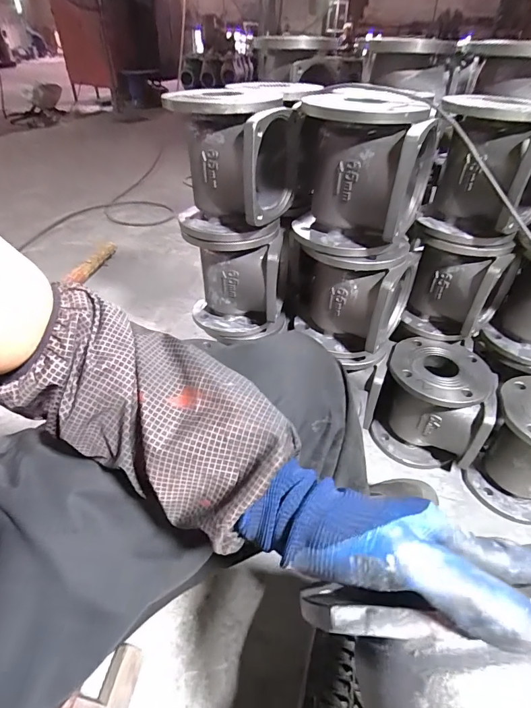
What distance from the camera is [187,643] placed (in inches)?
21.51

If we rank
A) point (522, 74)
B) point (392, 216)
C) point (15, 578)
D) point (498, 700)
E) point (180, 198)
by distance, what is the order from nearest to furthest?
point (498, 700) < point (15, 578) < point (392, 216) < point (522, 74) < point (180, 198)

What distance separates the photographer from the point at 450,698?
0.20 meters

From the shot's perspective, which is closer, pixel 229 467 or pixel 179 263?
pixel 229 467

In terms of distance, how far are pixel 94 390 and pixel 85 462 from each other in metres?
0.08

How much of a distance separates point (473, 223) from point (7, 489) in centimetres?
72.4

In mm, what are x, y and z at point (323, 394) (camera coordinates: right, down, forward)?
(46, 32, 305)

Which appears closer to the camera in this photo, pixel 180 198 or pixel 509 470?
pixel 509 470

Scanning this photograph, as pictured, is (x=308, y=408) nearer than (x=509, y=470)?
Yes

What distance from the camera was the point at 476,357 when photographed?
2.374 ft

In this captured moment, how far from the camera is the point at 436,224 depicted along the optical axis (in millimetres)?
667

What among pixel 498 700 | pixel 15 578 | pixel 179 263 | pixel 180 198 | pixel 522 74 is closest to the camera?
pixel 498 700

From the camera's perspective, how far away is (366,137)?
513mm

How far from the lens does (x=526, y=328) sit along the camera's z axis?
0.71m

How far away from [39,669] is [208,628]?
1.154 feet

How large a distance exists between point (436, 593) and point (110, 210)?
188.5 cm

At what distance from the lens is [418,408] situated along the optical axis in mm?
700

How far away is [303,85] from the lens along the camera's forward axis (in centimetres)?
71.7

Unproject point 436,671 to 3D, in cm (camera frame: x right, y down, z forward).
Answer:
(9.4, 17.5, 21.2)

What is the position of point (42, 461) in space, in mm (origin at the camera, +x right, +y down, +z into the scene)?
(-168, 81, 291)

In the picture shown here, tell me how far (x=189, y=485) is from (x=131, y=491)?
7.2cm

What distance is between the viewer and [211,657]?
537 mm

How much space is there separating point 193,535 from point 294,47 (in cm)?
85.1
